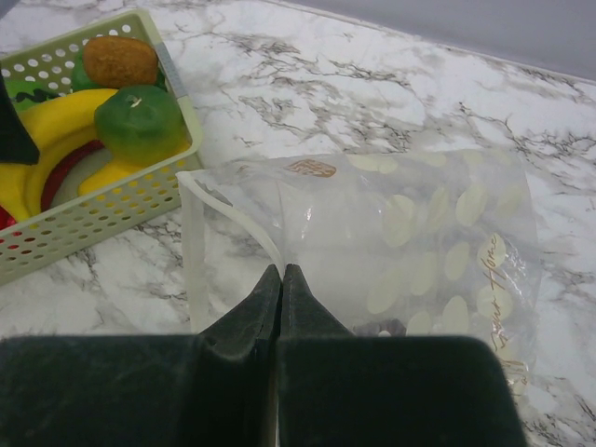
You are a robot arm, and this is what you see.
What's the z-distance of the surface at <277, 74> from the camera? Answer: About 45 centimeters.
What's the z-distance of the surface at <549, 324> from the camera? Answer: About 32 centimeters.
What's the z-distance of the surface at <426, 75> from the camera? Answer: About 43 centimeters.
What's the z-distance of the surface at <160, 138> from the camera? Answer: About 31 centimeters.
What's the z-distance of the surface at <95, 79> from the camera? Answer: About 34 centimeters.
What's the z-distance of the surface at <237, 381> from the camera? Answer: About 5 centimeters.
